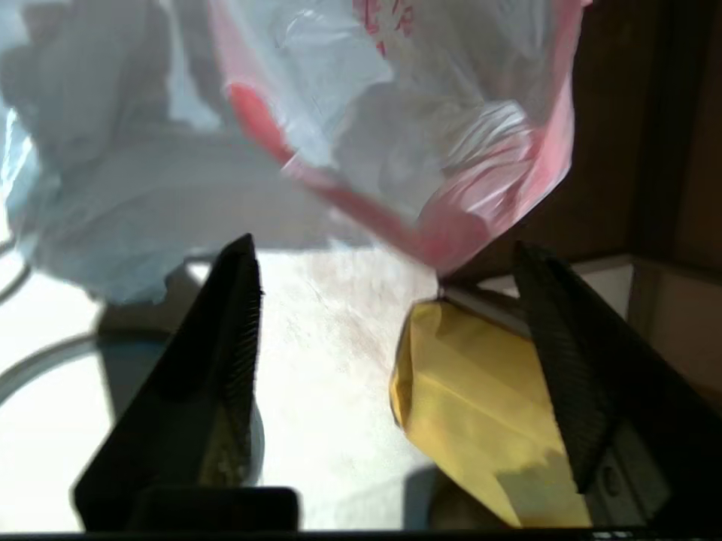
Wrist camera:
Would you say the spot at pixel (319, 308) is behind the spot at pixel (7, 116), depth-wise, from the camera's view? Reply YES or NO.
YES

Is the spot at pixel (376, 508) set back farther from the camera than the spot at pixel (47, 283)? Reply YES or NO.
YES

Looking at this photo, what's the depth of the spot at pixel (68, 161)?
34.6 cm

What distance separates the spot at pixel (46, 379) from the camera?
39.0 cm

